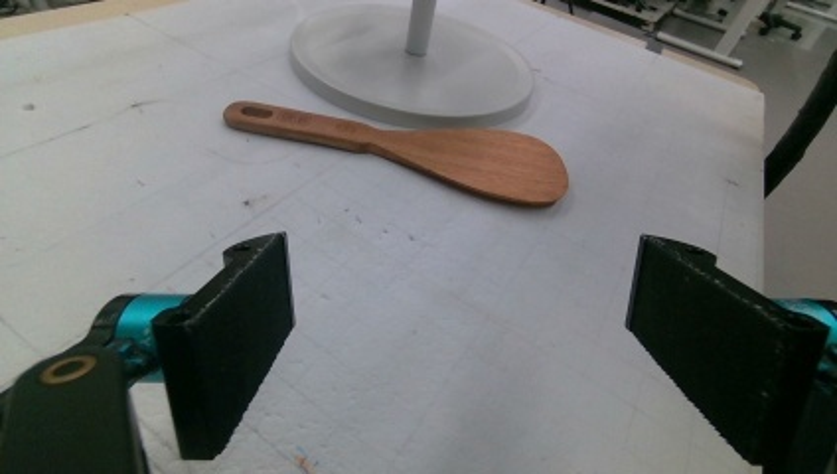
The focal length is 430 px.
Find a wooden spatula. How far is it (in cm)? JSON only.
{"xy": [498, 162], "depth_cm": 27.9}
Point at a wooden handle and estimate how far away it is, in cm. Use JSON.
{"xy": [253, 117], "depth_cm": 26.8}
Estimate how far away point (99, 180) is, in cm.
22.2
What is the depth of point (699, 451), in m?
0.173
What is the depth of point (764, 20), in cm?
317.8
